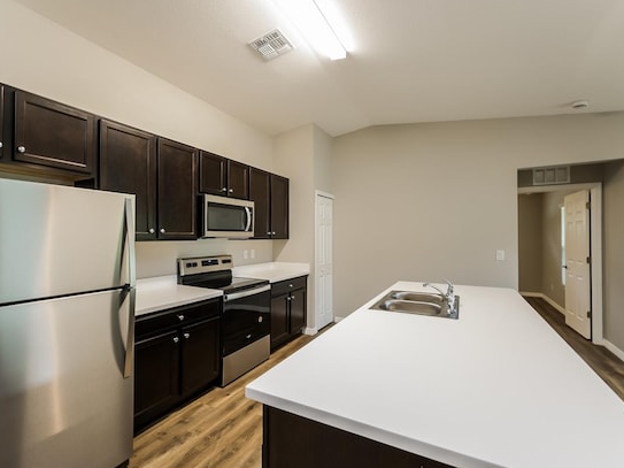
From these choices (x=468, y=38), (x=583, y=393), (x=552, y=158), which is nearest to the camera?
(x=583, y=393)

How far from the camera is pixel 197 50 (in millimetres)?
2388

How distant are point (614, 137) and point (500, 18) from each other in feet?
8.16

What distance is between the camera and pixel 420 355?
3.94 ft

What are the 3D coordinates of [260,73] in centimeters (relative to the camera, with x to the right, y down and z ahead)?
(-49, -151, 279)

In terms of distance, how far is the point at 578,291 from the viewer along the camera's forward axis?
4.24 metres

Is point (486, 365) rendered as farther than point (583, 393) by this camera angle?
Yes

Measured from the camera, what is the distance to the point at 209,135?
11.0 feet

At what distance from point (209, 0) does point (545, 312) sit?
663 cm

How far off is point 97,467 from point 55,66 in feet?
8.48

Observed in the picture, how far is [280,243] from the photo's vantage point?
433 centimetres

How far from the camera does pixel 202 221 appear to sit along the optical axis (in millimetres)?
2725

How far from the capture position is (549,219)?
6012 mm

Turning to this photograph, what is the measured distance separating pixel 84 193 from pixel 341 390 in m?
1.56

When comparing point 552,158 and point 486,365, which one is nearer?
point 486,365

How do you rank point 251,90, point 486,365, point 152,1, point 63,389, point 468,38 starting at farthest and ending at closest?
1. point 251,90
2. point 468,38
3. point 152,1
4. point 63,389
5. point 486,365

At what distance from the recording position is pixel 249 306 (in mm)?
2974

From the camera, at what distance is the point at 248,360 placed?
293 cm

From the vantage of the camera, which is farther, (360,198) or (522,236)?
(522,236)

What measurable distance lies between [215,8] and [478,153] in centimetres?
340

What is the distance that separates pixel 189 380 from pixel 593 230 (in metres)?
4.95

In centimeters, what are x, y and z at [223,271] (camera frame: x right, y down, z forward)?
(-101, 43, 331)

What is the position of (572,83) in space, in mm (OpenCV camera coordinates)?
(2360, -1367, 2821)
